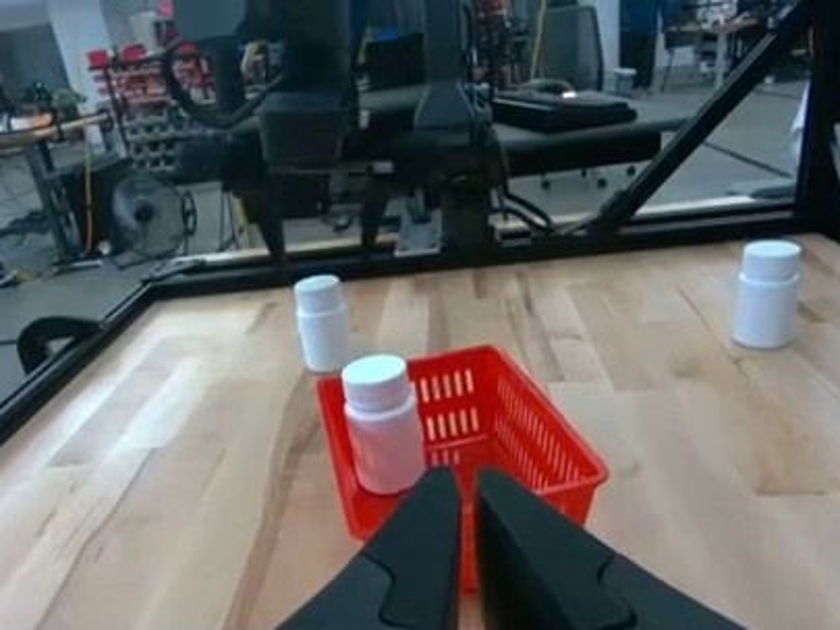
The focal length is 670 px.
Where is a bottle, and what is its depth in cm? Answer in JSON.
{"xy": [386, 442], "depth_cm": 37.1}
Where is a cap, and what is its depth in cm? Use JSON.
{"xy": [774, 258], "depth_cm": 47.2}
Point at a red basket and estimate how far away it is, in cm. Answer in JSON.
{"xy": [492, 421], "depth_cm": 42.3}
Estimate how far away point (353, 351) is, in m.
0.585
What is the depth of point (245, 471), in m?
0.443
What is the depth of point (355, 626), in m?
0.058
